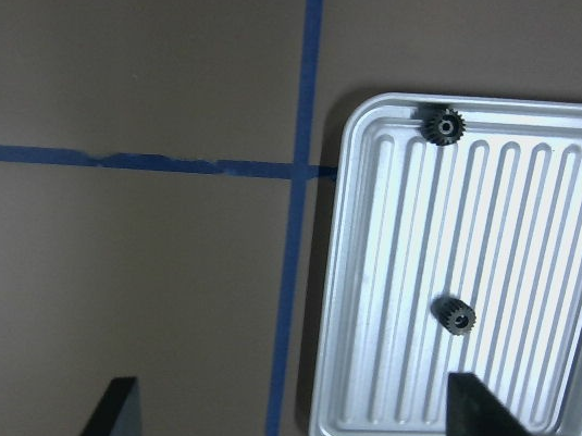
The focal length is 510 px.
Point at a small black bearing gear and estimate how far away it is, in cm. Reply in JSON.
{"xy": [442, 127], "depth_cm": 30.5}
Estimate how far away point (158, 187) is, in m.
0.315
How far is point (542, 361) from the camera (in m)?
0.355
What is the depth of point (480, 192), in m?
0.323
